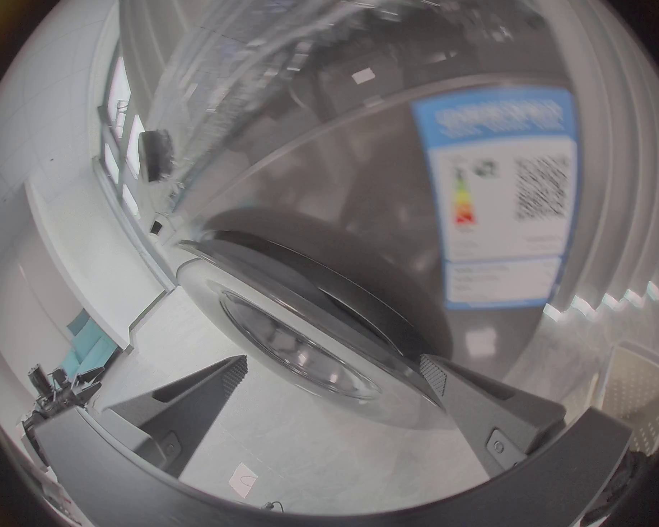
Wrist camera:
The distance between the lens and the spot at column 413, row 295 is 0.111 metres.
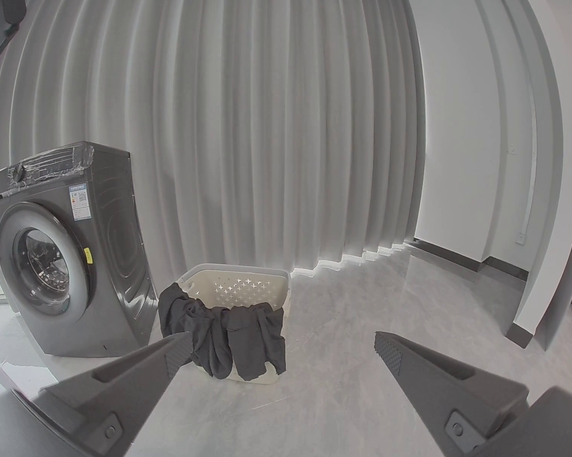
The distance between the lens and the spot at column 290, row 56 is 0.918 metres.
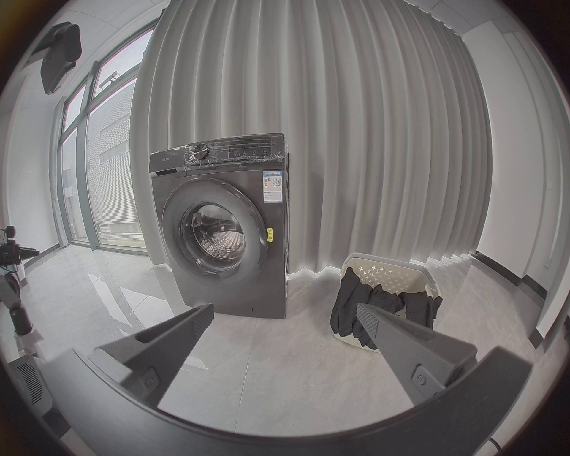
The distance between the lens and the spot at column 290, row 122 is 0.789 metres.
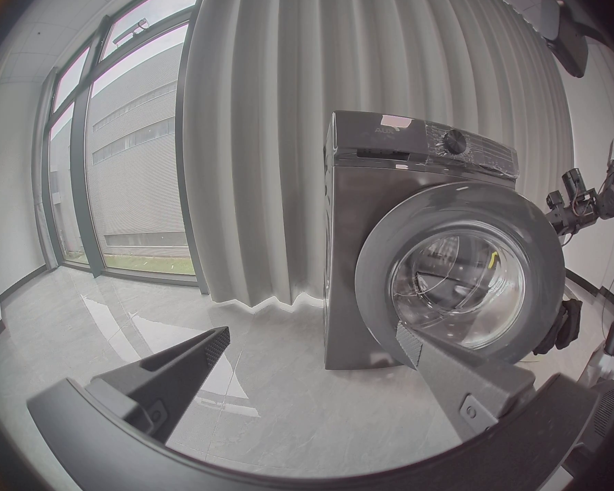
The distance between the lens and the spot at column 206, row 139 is 0.690 metres.
